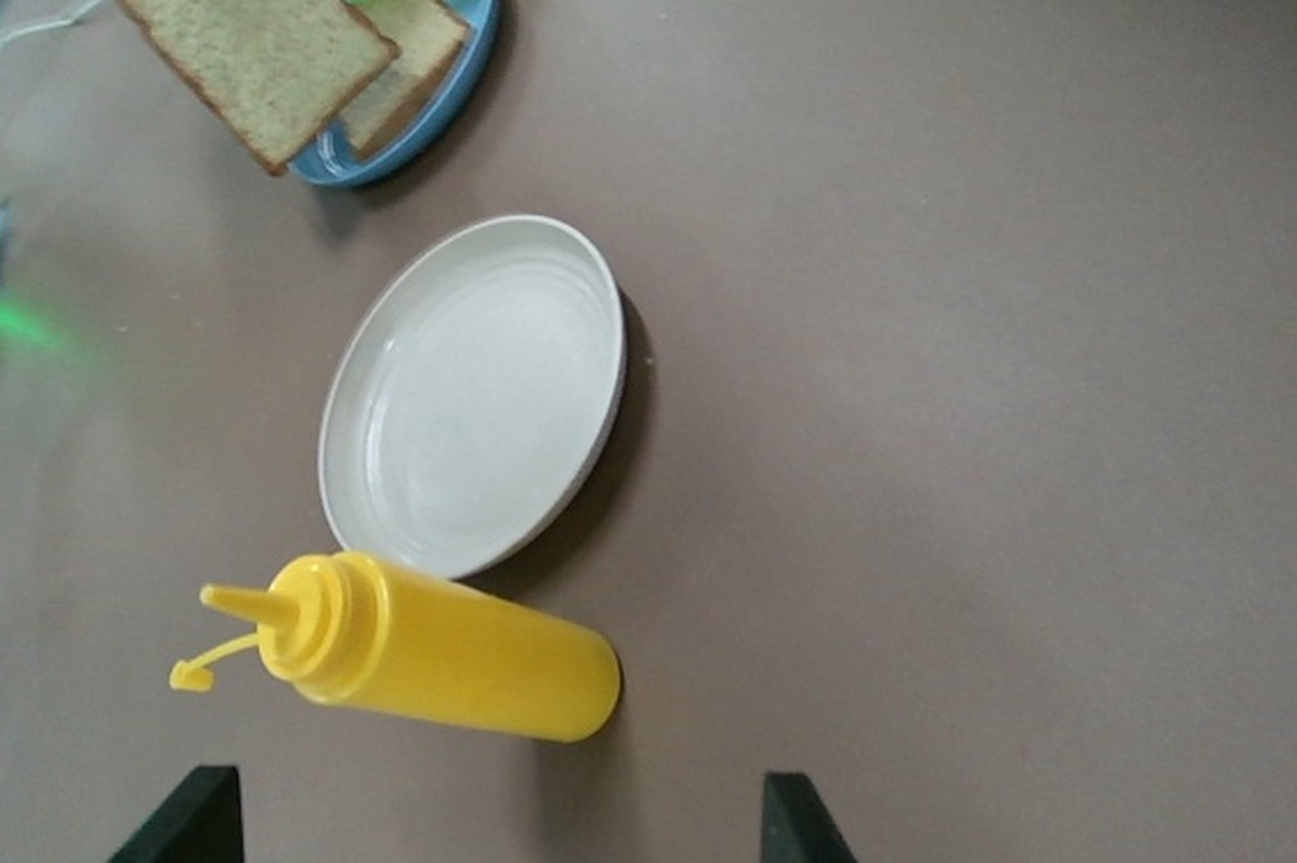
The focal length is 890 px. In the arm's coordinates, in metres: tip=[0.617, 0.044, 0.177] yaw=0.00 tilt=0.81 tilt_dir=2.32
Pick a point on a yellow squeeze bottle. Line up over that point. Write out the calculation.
Yellow squeeze bottle: pixel (361, 630)
Spot straight below the gripper: (840, 827)
Offset right in the picture ≈ -0.085 m
Offset up in the picture ≈ 0.052 m
Picture right, in the arm's axes = (cos(yaw), sin(yaw)) = (cos(0.00), sin(0.00)) = (1.000, 0.000)
Picture up, in the arm's axes = (-sin(yaw), cos(yaw)) = (0.000, 1.000)
Move = offset right × picture right + offset up × picture up = -0.085 × (1.000, 0.000) + 0.052 × (0.000, 1.000) = (-0.085, 0.052) m
Goal = tip + move = (0.617, 0.044) + (-0.085, 0.052) = (0.532, 0.096) m
Length of the move = √((-0.085)² + 0.052²) = 0.100 m
Lined up before the move (within 0.02 m)? 0.100 ≥ 0.02, so no
